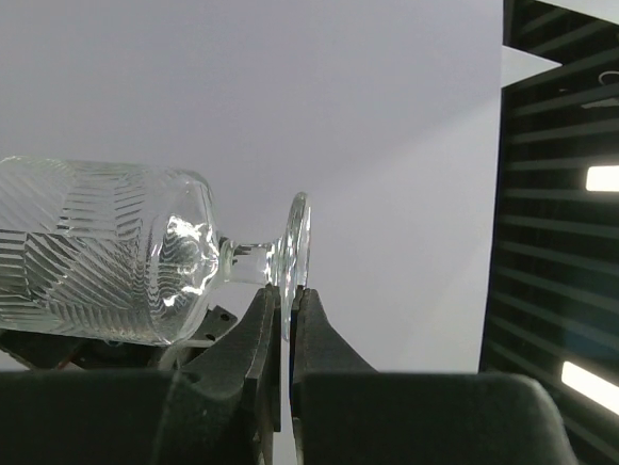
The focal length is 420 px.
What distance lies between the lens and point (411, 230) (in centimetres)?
76.8

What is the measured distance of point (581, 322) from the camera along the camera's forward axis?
6.544ft

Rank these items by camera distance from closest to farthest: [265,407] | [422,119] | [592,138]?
[265,407], [422,119], [592,138]

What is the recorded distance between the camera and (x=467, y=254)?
0.80 meters

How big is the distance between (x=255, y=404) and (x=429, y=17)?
81.9 centimetres

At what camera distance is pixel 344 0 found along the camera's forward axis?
70.9 cm

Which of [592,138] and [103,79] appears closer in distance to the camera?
[103,79]

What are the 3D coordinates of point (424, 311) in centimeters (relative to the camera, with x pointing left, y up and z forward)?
(-21.8, -15.1, 78.8)

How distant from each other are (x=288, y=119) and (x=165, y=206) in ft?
1.97

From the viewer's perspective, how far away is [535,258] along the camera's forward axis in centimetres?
232.7

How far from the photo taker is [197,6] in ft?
2.19

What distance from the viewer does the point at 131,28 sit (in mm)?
651

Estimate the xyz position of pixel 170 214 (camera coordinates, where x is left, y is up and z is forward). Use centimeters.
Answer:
(4.5, 0.6, 13.4)

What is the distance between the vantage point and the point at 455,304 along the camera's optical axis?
80.2cm

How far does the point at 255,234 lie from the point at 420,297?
1.087 ft

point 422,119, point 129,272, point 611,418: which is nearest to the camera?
point 129,272

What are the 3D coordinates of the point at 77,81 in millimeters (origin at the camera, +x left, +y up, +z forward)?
(357, 231, 641)

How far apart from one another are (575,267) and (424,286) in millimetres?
1679

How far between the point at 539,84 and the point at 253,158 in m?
2.29

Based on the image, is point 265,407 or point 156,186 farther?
point 156,186

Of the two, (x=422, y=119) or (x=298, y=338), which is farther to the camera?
(x=422, y=119)

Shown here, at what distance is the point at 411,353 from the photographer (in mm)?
790

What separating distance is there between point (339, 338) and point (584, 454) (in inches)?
97.65
